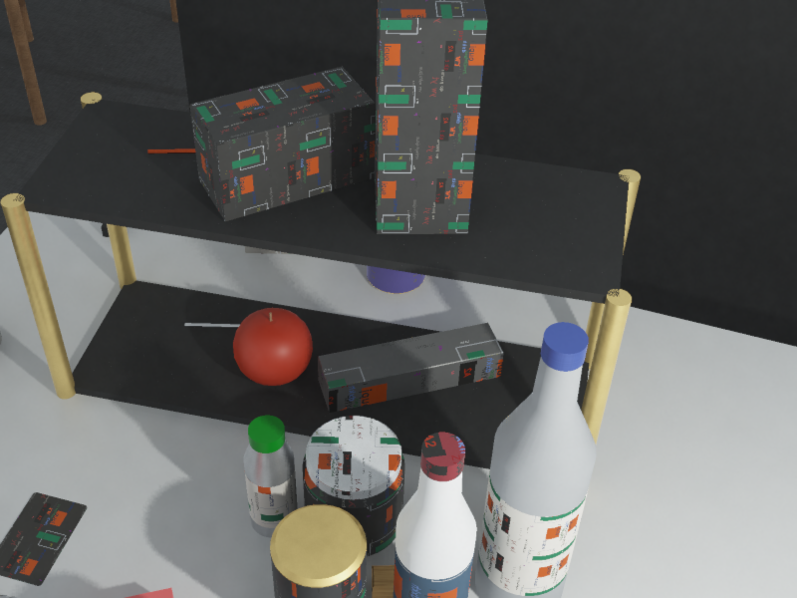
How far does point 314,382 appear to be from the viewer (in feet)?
3.515

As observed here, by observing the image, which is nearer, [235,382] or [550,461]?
[550,461]

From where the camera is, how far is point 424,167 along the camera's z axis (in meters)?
0.834

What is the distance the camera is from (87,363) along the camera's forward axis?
3.549ft

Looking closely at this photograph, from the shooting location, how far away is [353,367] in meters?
1.038

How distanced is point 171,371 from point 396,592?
363mm

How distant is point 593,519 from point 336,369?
0.279 metres

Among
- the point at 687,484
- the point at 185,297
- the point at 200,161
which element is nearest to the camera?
the point at 200,161

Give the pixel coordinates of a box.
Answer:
(408,367)

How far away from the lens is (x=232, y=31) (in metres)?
1.532

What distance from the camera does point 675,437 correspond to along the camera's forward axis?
3.428ft

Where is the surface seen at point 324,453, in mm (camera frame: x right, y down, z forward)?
(-62, 129, 893)

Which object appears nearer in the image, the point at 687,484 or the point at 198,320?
the point at 687,484

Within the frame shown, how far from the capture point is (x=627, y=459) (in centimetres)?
102.3

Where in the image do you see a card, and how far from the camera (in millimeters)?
(38, 537), 941 millimeters

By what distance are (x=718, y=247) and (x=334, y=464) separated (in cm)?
82.7

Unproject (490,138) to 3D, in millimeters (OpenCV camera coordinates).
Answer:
(130, -227, 1509)

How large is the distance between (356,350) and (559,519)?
0.324 meters

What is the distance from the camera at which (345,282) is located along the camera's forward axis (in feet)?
3.914
